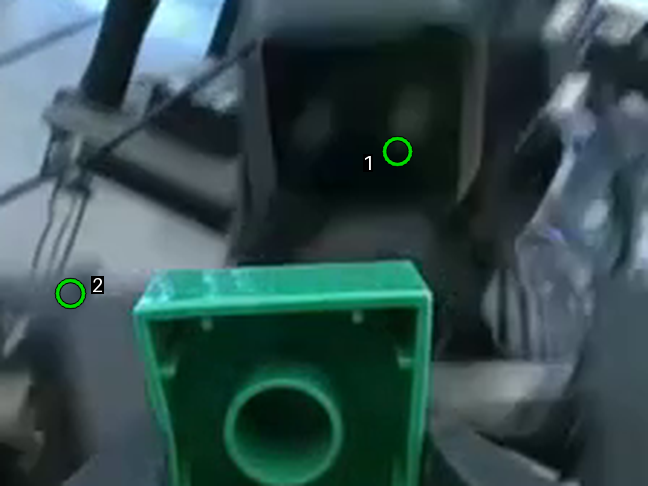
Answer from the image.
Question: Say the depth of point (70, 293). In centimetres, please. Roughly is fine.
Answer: About 18 cm

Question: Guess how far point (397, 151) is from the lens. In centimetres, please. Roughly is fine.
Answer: About 20 cm

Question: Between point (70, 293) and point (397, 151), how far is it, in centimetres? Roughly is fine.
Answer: About 7 cm

